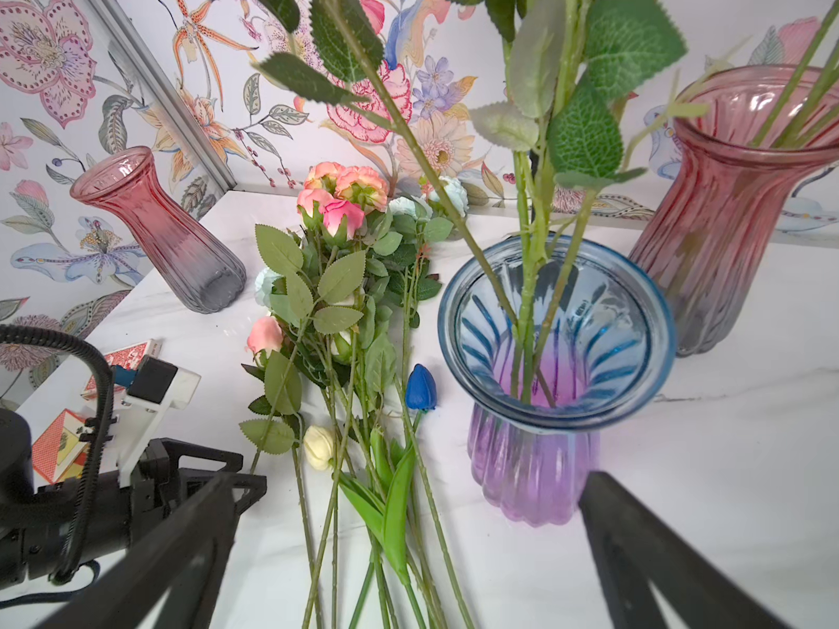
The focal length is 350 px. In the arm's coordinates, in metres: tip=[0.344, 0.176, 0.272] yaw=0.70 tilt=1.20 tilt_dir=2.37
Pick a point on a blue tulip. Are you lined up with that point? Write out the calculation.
Blue tulip: at (419, 398)
Spot straight below the gripper: (481, 591)
Offset right in the picture ~ -0.041 m
Offset up in the picture ~ 0.143 m
Picture right, in the arm's axes = (cos(yaw), sin(yaw)) = (cos(0.70), sin(0.70)) = (0.765, 0.644)
Picture up, in the arm's axes = (-sin(yaw), cos(yaw)) = (-0.644, 0.765)
Move = offset right * picture right + offset up * picture up = -0.041 * (0.765, 0.644) + 0.143 * (-0.644, 0.765) = (-0.123, 0.083) m
Goal = tip + move = (0.344, 0.176) + (-0.123, 0.083) = (0.221, 0.259) m
Length of the move = sqrt((-0.123)**2 + 0.083**2) = 0.148 m
Lined up (within 0.02 m)? 0.148 >= 0.02, so no
